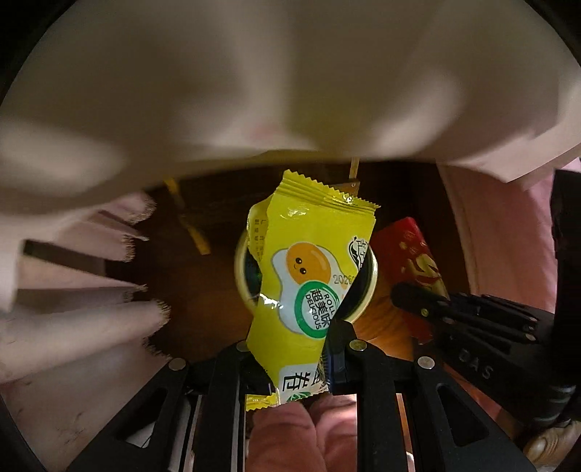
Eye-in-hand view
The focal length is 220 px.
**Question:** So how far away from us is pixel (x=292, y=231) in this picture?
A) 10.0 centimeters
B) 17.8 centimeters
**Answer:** A) 10.0 centimeters

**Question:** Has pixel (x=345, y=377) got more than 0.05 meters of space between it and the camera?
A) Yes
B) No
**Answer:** A) Yes

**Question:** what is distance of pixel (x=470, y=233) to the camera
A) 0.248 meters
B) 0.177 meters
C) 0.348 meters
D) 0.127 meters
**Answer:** C) 0.348 meters

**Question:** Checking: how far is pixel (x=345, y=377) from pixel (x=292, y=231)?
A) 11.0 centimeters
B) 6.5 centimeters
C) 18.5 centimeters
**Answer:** B) 6.5 centimeters

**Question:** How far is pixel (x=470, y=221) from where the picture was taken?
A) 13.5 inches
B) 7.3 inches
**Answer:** A) 13.5 inches

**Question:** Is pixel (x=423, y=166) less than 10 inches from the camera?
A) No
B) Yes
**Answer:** A) No

